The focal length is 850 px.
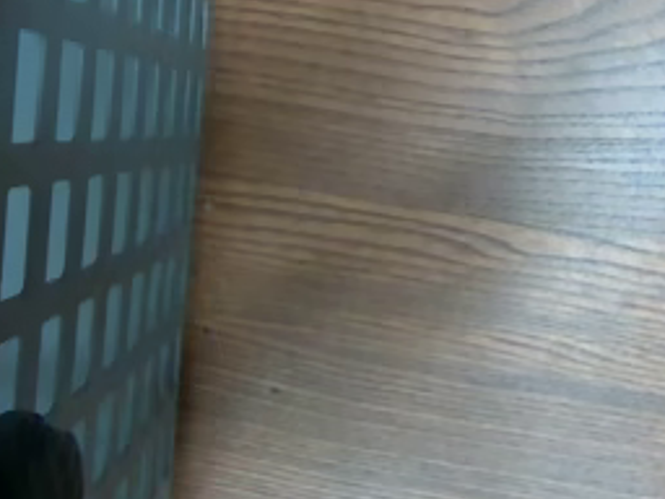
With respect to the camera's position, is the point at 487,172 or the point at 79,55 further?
the point at 487,172

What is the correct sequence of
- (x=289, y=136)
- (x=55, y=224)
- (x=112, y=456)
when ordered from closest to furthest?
(x=55, y=224) < (x=112, y=456) < (x=289, y=136)

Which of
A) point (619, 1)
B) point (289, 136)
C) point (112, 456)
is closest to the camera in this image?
point (112, 456)

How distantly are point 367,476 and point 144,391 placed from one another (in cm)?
13.5

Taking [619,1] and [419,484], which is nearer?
[619,1]

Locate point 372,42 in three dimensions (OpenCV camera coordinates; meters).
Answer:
(0.020, -0.100, 0.405)

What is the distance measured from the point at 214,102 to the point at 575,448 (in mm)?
245

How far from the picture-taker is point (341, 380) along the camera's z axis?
429 millimetres

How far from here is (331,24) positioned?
40.8 cm

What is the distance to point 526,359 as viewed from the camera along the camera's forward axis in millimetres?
411

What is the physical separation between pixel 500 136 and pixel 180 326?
0.17 m

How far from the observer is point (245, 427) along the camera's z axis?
442 millimetres

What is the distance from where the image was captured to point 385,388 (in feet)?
1.40

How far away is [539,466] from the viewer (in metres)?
0.42

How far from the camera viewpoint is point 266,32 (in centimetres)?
41.5

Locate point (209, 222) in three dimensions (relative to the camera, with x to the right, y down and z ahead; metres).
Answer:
(-0.059, -0.014, 0.432)

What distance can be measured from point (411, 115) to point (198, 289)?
0.446 ft

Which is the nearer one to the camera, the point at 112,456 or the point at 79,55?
the point at 79,55

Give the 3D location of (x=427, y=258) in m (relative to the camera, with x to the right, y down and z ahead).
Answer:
(0.047, 0.004, 0.414)

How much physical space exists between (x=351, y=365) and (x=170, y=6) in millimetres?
192

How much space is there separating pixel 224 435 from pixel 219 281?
77 mm

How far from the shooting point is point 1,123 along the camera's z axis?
194mm

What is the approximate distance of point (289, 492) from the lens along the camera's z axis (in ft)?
1.45
